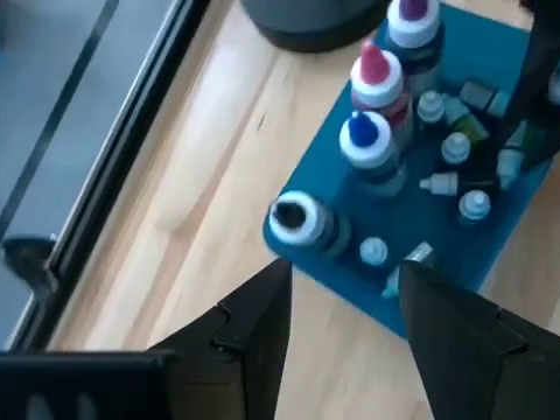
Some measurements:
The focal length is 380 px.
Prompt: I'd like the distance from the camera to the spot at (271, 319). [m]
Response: 0.073

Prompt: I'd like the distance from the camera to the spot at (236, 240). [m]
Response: 0.314

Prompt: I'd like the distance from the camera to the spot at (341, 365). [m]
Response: 0.265

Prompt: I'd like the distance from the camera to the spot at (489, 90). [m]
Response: 0.245

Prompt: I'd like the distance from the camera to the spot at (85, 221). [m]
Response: 0.356

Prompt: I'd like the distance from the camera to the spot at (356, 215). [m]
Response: 0.280

